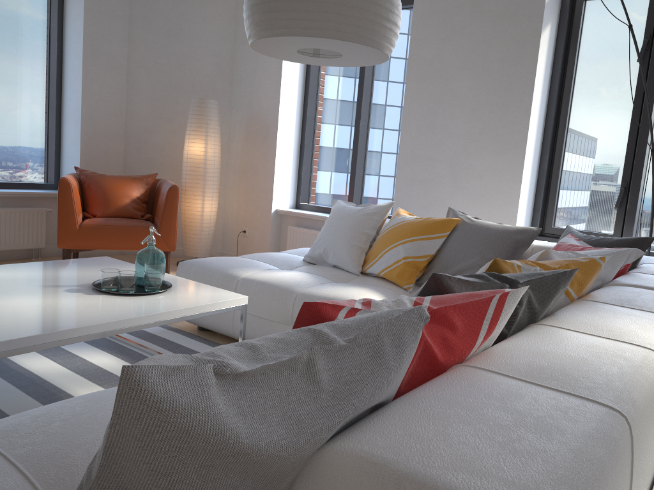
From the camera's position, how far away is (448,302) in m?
1.07

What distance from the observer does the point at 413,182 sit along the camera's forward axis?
14.5 feet

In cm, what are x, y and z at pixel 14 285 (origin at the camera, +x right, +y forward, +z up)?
(-128, 231, -17)

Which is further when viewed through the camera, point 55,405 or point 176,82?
point 176,82

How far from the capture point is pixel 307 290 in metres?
2.84

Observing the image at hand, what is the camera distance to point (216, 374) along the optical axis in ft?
1.87

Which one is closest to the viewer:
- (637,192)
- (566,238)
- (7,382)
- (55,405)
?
(55,405)

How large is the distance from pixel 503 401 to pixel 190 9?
5.47m

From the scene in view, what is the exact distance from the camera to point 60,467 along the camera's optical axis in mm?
1081

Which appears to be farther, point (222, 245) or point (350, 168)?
point (222, 245)

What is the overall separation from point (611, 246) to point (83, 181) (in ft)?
13.0

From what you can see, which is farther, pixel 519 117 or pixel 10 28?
pixel 10 28

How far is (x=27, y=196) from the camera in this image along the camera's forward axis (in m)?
4.99

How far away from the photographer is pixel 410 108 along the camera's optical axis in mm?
4409

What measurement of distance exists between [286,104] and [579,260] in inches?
157

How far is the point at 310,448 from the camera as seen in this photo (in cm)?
63

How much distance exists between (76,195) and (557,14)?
3.76 meters

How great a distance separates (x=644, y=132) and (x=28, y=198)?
491 centimetres

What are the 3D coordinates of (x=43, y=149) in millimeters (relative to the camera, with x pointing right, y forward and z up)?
(-2683, 5353, 902)

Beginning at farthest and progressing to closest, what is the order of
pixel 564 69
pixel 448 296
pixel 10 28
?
pixel 10 28
pixel 564 69
pixel 448 296

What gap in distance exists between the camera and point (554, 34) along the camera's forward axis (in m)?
4.00

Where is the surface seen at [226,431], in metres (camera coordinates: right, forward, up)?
(-0.10, 0.54, -0.18)

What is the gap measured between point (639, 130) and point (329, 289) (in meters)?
2.48
